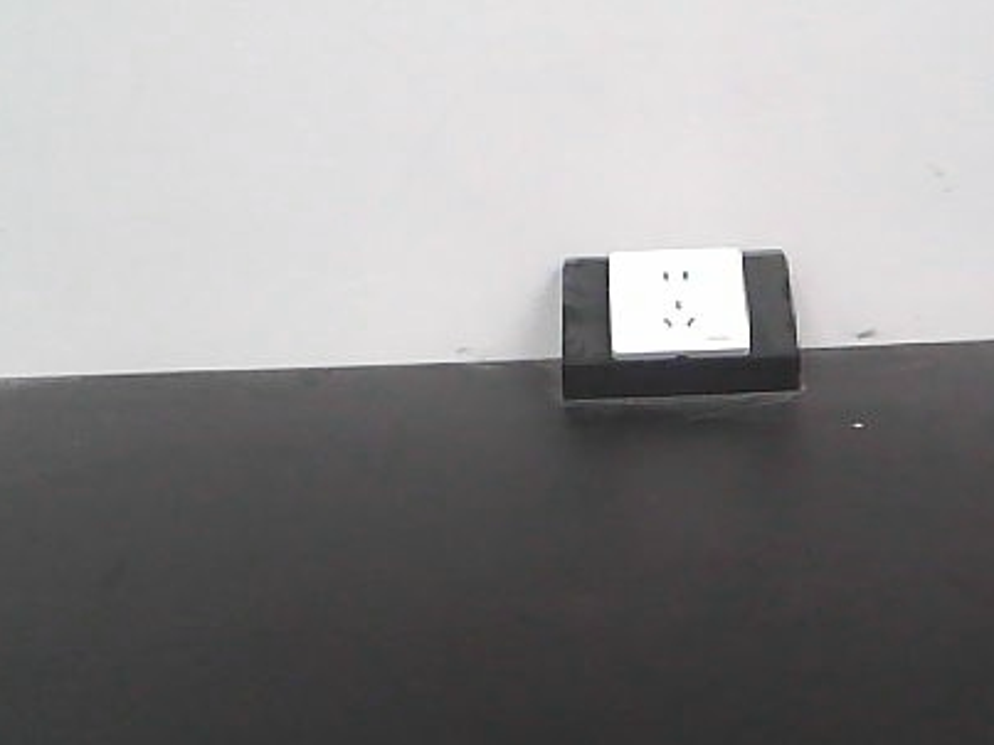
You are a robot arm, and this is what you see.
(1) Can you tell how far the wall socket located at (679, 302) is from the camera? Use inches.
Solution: Depth: 30.0 inches.
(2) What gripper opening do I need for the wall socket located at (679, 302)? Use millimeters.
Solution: Maybe 85 millimeters.
